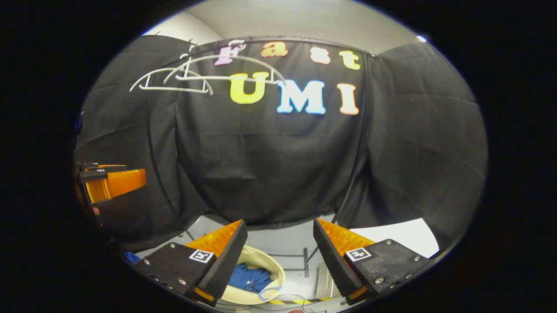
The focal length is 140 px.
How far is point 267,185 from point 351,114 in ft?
3.010

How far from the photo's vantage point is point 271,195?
1091 mm

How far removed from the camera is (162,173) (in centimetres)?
74.6

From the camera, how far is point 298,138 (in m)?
0.978

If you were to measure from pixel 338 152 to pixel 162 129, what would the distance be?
4.482ft

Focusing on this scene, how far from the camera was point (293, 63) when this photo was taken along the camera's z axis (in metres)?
0.838

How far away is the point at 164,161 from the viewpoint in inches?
29.90

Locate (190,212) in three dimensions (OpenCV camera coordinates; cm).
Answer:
(-81.0, 54.6, 99.8)

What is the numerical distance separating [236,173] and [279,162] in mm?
342

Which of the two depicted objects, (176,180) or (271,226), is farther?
(271,226)

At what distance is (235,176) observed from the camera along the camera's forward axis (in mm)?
1030

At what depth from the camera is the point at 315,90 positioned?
0.894 m

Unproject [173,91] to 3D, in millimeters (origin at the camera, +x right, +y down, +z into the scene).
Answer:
(-847, -616, 742)

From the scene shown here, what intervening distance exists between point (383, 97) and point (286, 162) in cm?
99.4

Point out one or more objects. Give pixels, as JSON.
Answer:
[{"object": "white cabinet", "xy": [405, 232]}]

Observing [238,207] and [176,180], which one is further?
[238,207]

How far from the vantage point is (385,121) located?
2.536 feet
